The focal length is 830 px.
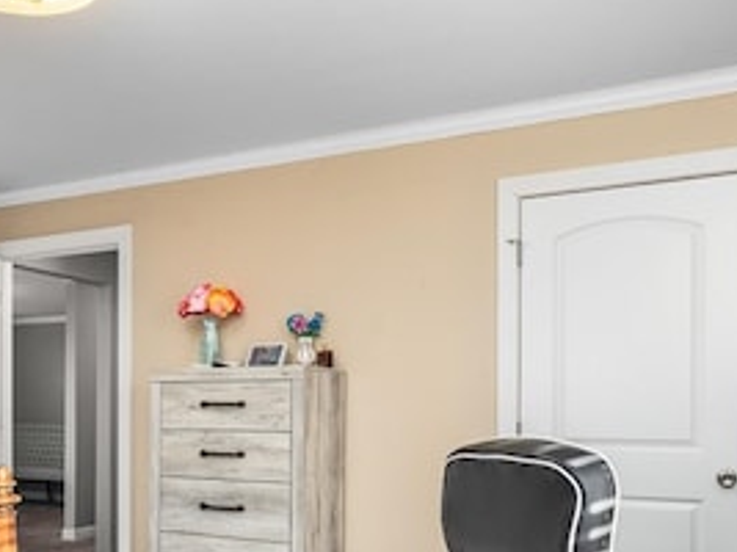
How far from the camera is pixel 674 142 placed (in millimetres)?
3280

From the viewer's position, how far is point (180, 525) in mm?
3491

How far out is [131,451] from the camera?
415 cm

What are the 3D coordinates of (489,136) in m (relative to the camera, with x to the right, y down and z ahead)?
(0.49, -0.55, 3.59)

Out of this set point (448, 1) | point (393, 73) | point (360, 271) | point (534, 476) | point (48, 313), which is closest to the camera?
point (534, 476)

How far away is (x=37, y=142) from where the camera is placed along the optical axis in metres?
3.81

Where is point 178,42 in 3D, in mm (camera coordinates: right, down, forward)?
(-639, -754, 2847)

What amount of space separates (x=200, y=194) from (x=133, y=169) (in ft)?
1.34

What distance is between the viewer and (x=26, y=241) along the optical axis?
4.57 meters

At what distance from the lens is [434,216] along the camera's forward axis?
3.63 m

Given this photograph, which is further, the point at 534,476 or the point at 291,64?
the point at 291,64

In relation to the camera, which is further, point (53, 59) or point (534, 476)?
point (53, 59)

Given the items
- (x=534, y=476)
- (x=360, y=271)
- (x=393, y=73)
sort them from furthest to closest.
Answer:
(x=360, y=271)
(x=393, y=73)
(x=534, y=476)

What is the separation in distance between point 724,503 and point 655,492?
233 millimetres

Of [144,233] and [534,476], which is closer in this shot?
[534,476]

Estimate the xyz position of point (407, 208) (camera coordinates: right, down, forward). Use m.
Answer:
(0.15, -0.27, 3.68)

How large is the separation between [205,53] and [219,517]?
6.04 ft

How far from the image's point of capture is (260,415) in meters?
3.40

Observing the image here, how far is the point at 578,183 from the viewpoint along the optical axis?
339 centimetres

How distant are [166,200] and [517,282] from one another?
6.06 ft

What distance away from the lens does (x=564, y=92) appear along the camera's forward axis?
3.38 meters

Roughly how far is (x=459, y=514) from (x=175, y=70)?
2065 mm

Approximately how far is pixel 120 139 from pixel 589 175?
202 cm
